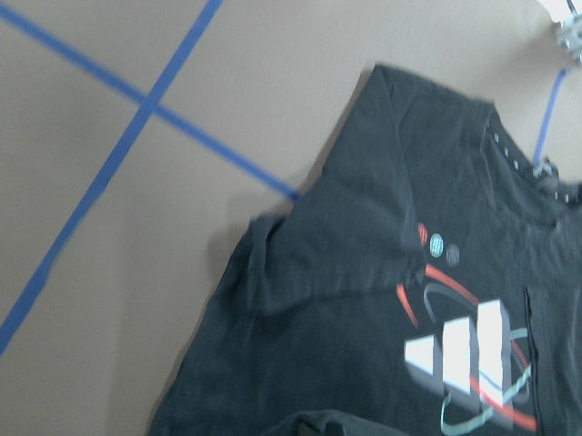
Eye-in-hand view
Of pixel <424, 341> and pixel <263, 406>, the one with the larger depth is pixel <424, 341>.
Straight-line distance, pixel <424, 341> to pixel <215, 202>: 24 cm.
The z-distance from the camera to pixel <511, 81> is 51 cm.
The estimated depth of pixel <205, 110> from the camera is 34 cm.
The distance of pixel <263, 406> from pixel <511, 81> is about 46 cm.
Along the camera's viewing axis, pixel <203, 262> is 33 cm out.
The distance separating pixel <246, 398> and pixel <205, 110> is roughly 23 cm.
From the viewpoint of this photo, pixel <246, 398> is 33 cm away.
